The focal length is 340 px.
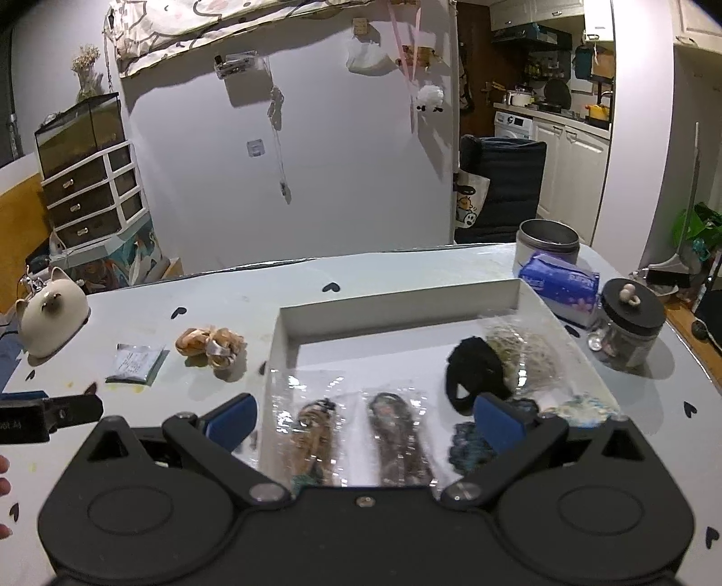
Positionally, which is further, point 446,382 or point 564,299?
point 564,299

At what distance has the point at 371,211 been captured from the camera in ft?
3.822

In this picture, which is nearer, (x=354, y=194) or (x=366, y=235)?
(x=354, y=194)

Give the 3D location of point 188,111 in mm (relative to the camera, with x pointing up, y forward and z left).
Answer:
(681, 859, 605)

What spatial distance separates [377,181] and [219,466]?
1148 millimetres

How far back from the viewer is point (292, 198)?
3.640ft

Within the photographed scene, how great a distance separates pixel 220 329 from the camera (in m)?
0.375

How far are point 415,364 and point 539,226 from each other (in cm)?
37.3

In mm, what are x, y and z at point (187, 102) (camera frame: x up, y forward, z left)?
(708, 838, 603)

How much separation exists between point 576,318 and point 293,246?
1.026m

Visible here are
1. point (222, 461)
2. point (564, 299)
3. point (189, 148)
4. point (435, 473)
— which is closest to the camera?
point (222, 461)

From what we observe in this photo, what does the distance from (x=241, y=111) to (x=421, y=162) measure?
2.087 feet

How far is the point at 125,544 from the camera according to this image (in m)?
0.033

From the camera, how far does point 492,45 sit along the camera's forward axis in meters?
2.273

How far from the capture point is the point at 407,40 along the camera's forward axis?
0.783m

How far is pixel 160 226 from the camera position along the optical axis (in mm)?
1102

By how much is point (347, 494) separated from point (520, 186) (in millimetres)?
1401

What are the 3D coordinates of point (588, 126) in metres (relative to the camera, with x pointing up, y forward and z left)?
(1.116, 1.446, -1.313)

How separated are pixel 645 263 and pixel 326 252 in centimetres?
159.0

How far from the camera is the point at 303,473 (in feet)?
0.861

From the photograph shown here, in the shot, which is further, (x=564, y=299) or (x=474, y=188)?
(x=474, y=188)

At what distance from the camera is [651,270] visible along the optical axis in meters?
1.222

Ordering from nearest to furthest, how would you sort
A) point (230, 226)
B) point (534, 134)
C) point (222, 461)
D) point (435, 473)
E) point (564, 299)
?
point (222, 461), point (435, 473), point (564, 299), point (230, 226), point (534, 134)
